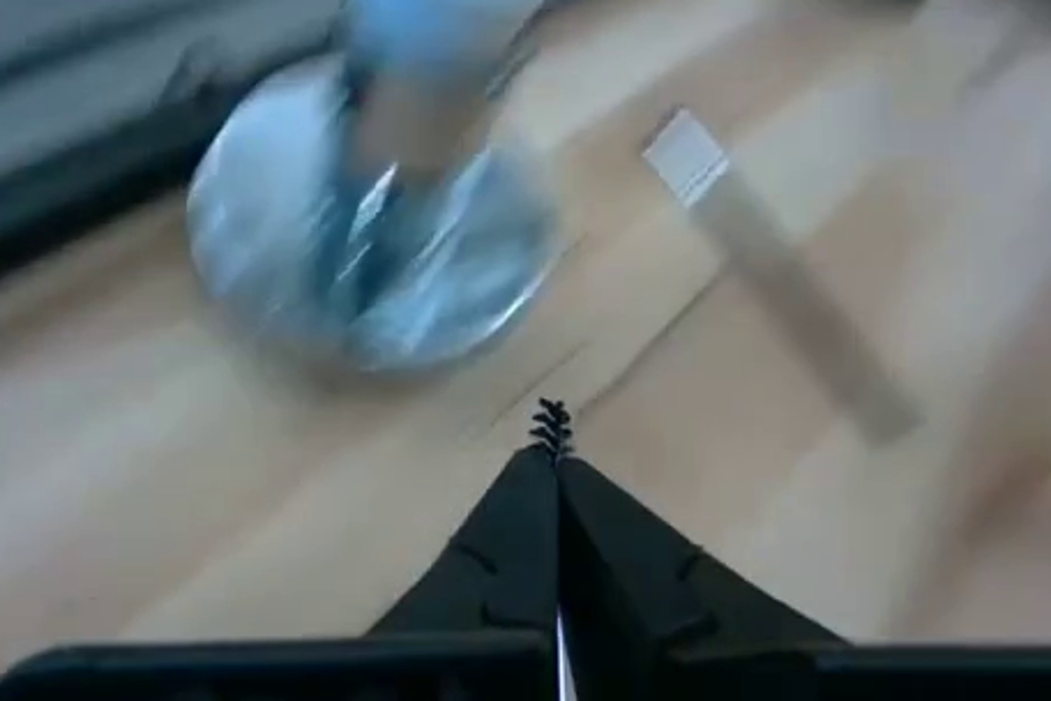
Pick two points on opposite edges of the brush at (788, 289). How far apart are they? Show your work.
True span ≈ 14.8 cm
Endpoints: (662, 125), (900, 433)
Span in the image = sqrt((900 - 662)^2 + (433 - 125)^2) = 389 px
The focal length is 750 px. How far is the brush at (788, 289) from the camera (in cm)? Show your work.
Distance = focal length * true span / span in the image = 750 * 14.8 / 389 = 28.5 cm
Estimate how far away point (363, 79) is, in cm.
16.4
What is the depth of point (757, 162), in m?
0.303
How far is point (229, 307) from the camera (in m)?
0.220
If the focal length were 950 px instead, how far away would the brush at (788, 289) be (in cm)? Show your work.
Distance = focal length * true span / span in the image = 950 * 14.8 / 389 = 36.1 cm
